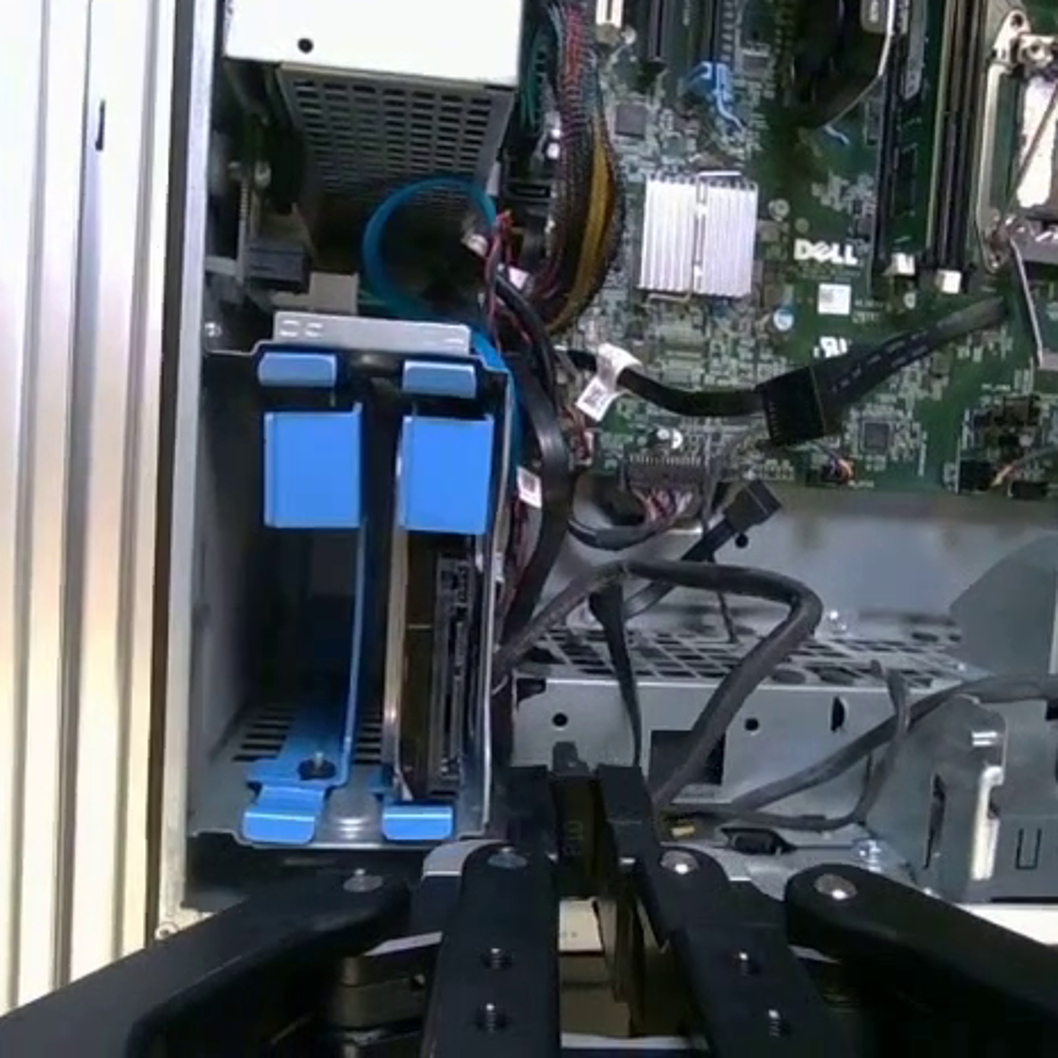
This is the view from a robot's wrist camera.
how wide is the silver heatsink, more than 0.08 m?
Answer: No.
In terms of distance to the camera, which is greater: the green motherboard or the disk?
Answer: The green motherboard.
What distance separates the silver heatsink at pixel [697, 230] from the disk at pixel [433, 647]?
Answer: ~0.21 m.
